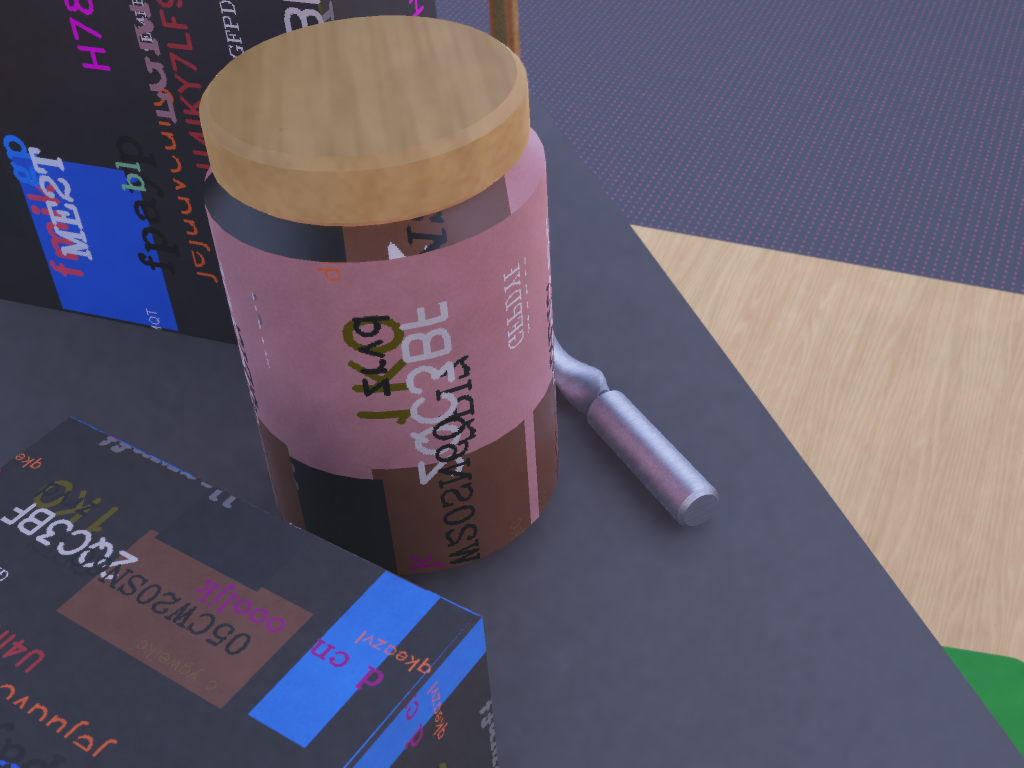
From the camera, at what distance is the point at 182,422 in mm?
356

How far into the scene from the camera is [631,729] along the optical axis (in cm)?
27.0

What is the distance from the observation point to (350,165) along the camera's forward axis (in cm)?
23.5

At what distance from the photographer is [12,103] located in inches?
13.86

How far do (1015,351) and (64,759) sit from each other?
741 mm

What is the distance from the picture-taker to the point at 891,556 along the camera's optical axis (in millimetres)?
694

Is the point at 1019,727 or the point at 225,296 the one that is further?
the point at 1019,727

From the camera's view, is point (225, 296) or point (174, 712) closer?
point (174, 712)

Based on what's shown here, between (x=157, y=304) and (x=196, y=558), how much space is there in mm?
169

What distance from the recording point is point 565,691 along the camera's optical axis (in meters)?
0.278

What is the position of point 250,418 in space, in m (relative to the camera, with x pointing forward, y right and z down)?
(0.356, -0.072, 0.010)

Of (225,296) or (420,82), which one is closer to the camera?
(420,82)

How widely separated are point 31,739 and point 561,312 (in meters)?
0.219

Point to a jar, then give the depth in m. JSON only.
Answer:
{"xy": [389, 283], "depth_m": 0.248}

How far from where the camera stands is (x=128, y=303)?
1.268 feet

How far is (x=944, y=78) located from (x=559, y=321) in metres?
2.255

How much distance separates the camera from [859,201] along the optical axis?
6.892ft

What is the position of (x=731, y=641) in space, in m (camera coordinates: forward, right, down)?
(0.286, 0.049, 0.057)
